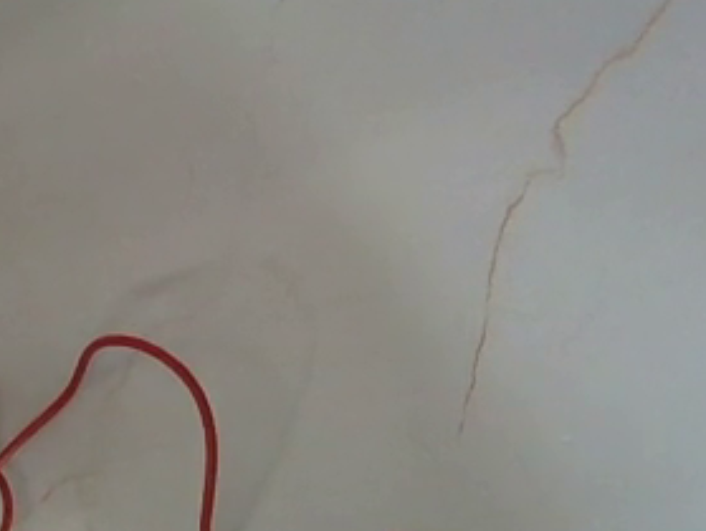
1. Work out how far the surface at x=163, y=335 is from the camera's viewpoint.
309 mm
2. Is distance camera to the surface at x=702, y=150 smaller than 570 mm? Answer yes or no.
Yes
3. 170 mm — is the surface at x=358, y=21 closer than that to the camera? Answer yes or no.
No
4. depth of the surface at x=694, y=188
269 mm
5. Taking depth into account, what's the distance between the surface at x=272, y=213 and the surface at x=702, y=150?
117 mm
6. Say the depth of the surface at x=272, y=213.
301 mm
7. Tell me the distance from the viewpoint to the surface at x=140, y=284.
313 mm
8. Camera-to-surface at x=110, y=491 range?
311 mm
